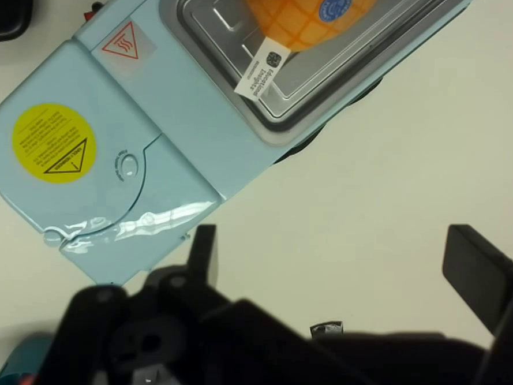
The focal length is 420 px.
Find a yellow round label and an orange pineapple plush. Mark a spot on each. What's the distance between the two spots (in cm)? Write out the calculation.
Yellow round label: pixel (53, 141), depth ≈ 33.5 cm
Orange pineapple plush: pixel (304, 6), depth ≈ 25.6 cm
Offset across the image ≈ 20.2 cm
Depth offset = 33.5 − 25.6 = 7.9 cm
Total distance = √(offset across the image² + depth offset²) = √(20.2² + 7.9²) = 21.7 cm
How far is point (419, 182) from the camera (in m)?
0.597
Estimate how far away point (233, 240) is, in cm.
60.1
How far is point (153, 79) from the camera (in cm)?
33.1
